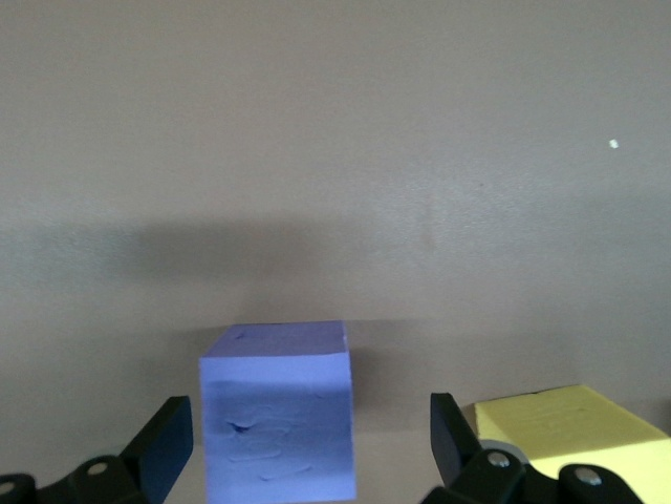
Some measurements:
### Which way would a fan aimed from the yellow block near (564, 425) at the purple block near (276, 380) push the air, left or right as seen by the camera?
left

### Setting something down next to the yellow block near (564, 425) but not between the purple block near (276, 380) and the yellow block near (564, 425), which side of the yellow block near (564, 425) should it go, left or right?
right

